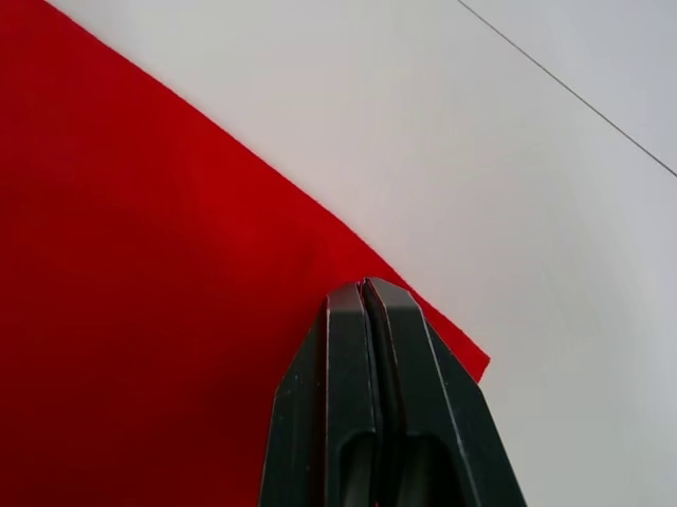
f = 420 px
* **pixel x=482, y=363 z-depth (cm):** 12
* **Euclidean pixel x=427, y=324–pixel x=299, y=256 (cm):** 4
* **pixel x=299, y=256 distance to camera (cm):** 11
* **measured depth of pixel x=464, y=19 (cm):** 17
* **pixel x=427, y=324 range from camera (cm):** 7
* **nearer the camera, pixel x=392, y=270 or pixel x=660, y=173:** pixel x=392, y=270
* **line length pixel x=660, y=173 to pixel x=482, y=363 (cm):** 13
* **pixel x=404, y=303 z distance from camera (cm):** 7
